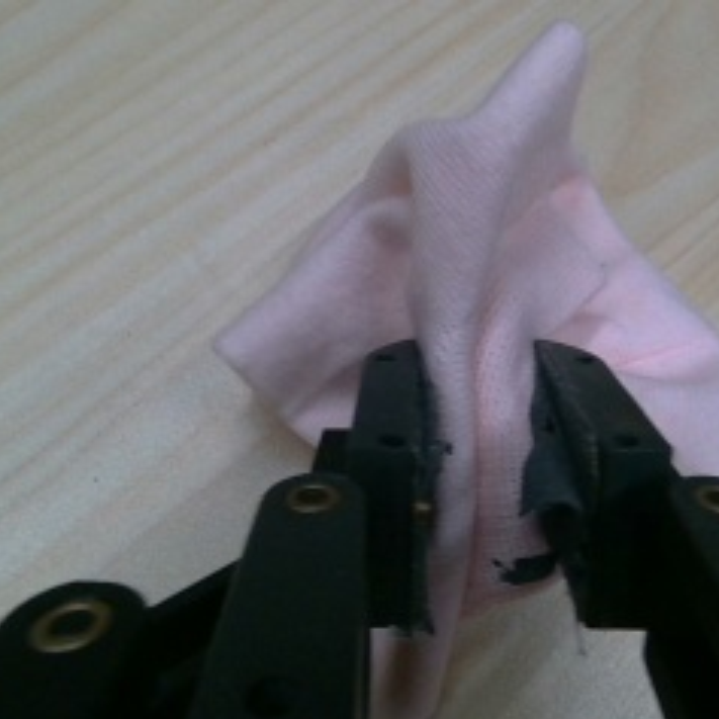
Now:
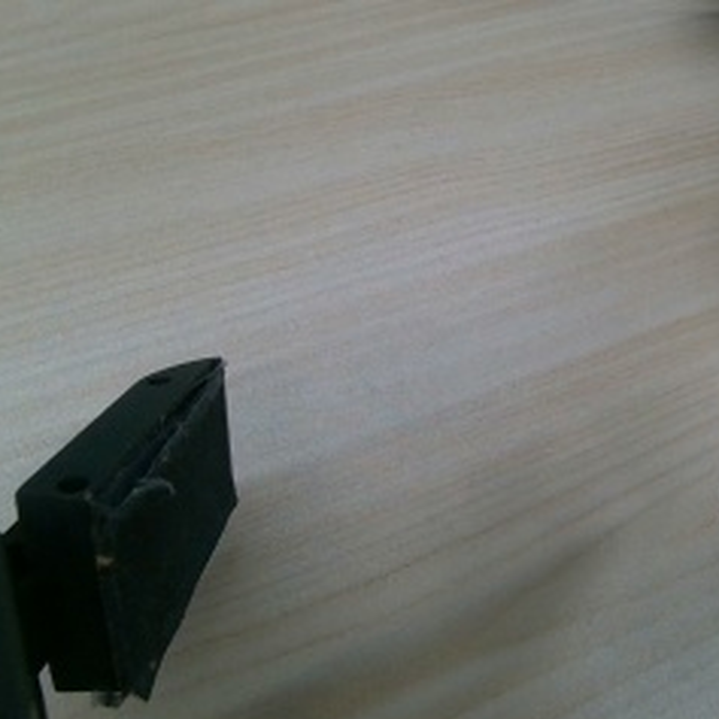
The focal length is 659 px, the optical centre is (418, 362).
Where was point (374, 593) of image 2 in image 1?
out of view
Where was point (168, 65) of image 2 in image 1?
out of view
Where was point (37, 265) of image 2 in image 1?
out of view
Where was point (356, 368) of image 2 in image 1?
out of view
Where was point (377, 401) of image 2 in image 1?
out of view
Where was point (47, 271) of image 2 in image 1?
out of view
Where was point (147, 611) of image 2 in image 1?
on the gripper
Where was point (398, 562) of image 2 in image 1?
out of view
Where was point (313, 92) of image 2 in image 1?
out of view
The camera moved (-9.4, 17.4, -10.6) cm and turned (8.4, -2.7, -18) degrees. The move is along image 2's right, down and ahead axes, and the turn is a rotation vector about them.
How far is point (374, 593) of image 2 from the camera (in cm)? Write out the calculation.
Same point in image 1: out of view, so can't triangulate
Estimated depth ~ 10.5 cm
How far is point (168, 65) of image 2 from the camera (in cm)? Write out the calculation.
Same point in image 1: out of view, so can't triangulate
Estimated depth ~ 15.1 cm
